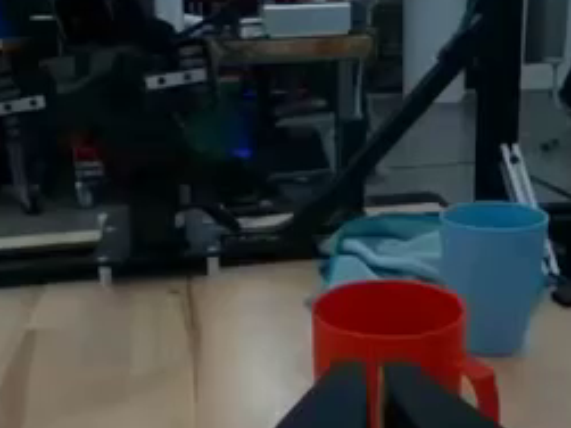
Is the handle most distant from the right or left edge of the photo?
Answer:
left
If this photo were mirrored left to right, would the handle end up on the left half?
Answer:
yes
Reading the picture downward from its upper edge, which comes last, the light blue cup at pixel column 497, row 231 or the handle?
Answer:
the handle
